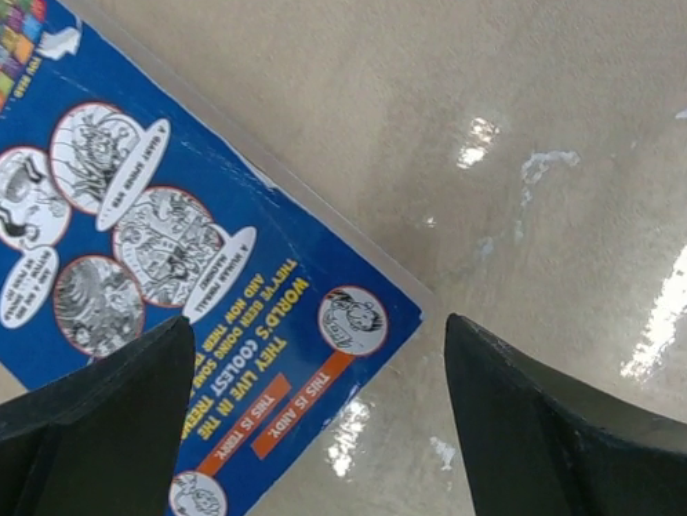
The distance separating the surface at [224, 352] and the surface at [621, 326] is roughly 0.136 meters.
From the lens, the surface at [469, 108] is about 0.188 meters away.
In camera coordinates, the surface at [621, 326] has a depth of 0.186 meters.
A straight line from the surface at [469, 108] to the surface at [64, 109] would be 0.142 meters long.
